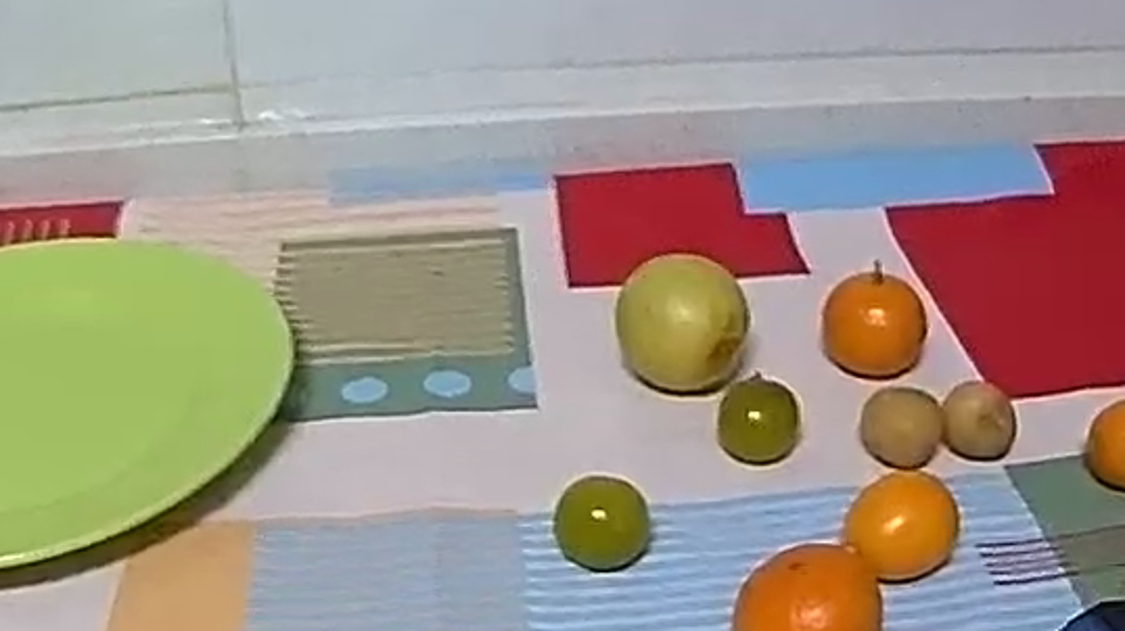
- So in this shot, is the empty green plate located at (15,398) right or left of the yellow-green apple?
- Left
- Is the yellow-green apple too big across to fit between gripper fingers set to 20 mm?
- Yes
